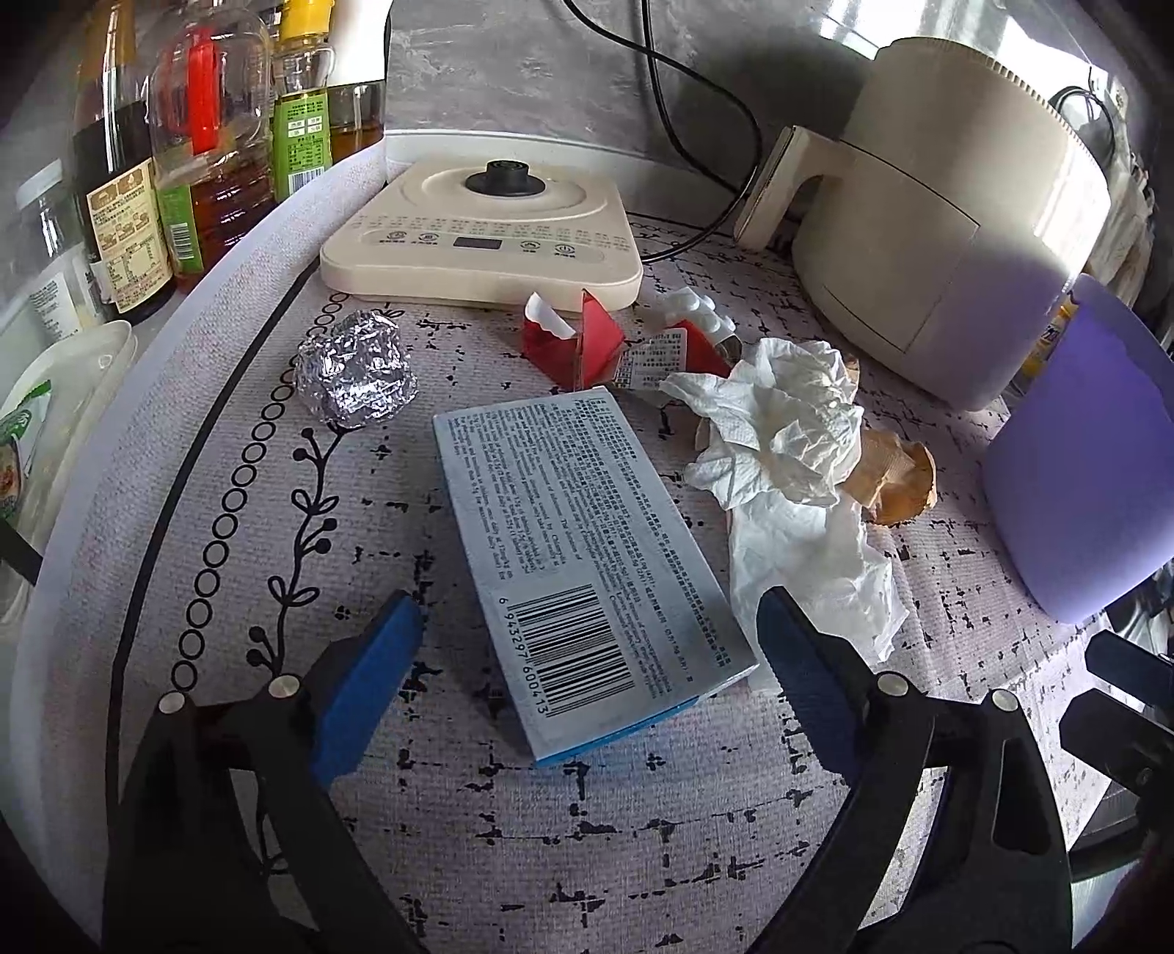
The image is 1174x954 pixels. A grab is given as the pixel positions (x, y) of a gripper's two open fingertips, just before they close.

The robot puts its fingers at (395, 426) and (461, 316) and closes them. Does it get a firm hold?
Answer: No

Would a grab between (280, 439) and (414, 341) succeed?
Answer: Yes

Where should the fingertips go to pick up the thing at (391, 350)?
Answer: [[298, 461], [423, 343]]

